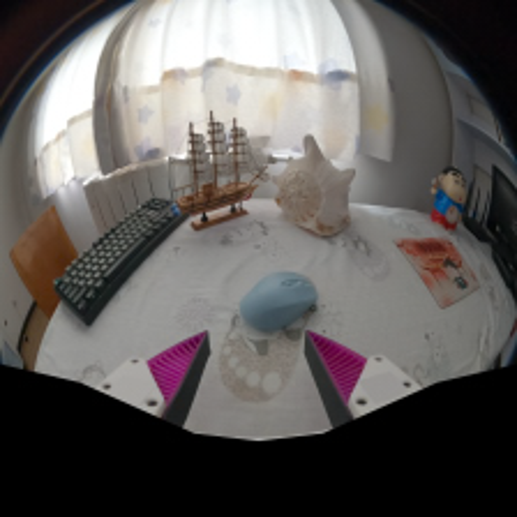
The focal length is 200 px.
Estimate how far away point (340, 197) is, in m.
0.358
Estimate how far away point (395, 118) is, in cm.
43.7
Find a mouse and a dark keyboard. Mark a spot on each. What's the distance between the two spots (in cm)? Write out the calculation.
Mouse: at (278, 301), depth ≈ 22.8 cm
Dark keyboard: at (93, 278), depth ≈ 23.3 cm
Gap across the image ≈ 28.1 cm
Depth gap = 23.3 - 22.8 = 0.5 cm
Straight-line distance = √(gap across the image² + depth gap²) = √(28.1² + 0.5²) = 28.1 cm
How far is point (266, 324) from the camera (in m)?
0.225
